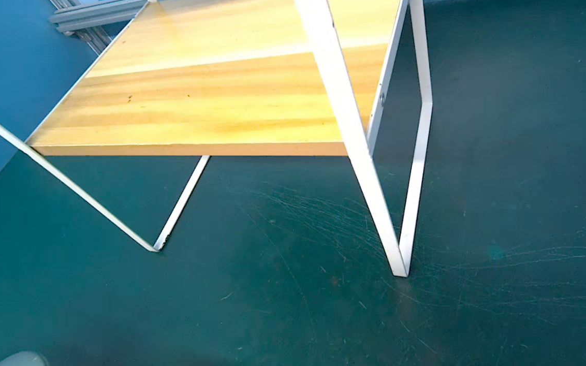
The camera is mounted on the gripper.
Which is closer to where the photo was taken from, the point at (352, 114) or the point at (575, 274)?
the point at (352, 114)
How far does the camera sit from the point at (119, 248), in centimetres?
around 46.0 centimeters
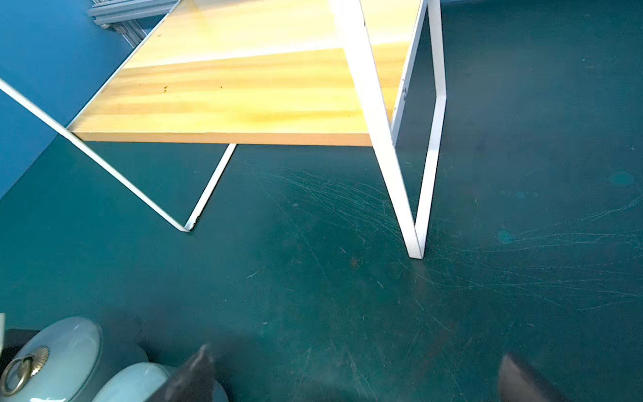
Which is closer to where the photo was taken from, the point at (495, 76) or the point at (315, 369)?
the point at (315, 369)
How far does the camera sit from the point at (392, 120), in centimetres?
around 18.4 centimeters
